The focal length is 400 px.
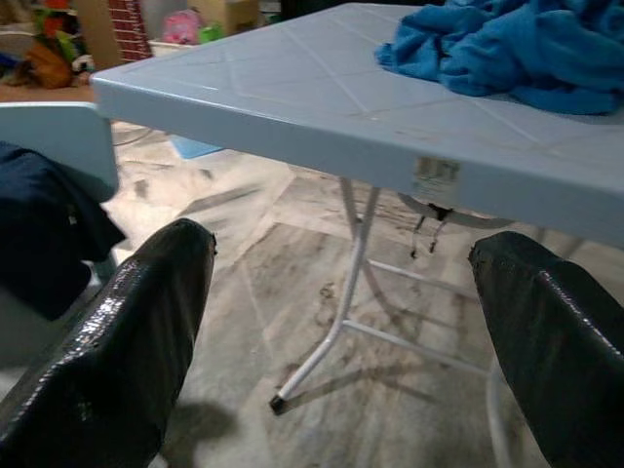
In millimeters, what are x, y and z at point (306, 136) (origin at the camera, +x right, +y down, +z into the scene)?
(-5, -79, 334)

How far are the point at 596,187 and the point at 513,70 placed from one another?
0.530 ft

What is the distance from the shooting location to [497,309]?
0.291ft

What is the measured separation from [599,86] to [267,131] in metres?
0.29

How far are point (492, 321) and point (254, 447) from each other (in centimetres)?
87.9

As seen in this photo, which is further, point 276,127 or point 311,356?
point 311,356

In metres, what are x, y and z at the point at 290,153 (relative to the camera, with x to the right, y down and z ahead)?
(-0.020, -0.067, 0.350)

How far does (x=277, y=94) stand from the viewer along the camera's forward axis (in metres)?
0.39

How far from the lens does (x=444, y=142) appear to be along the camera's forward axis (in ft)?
1.00

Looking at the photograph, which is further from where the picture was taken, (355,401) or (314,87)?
(355,401)

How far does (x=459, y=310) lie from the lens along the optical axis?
1114 mm

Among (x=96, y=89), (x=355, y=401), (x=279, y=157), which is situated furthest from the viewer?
(x=355, y=401)

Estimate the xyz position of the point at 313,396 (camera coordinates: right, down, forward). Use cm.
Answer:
(0.2, 38.5, 91.7)

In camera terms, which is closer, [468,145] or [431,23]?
[468,145]

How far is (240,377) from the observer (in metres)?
0.96

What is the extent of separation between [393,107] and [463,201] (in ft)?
0.39

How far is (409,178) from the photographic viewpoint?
310 millimetres

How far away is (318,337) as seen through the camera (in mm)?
1043

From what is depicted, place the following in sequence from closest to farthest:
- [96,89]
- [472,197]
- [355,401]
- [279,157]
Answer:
[472,197], [279,157], [96,89], [355,401]

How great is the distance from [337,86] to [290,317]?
2.619 feet

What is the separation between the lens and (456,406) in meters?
0.90

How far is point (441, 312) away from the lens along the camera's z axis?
1112 mm

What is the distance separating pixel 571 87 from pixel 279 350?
2.795 feet
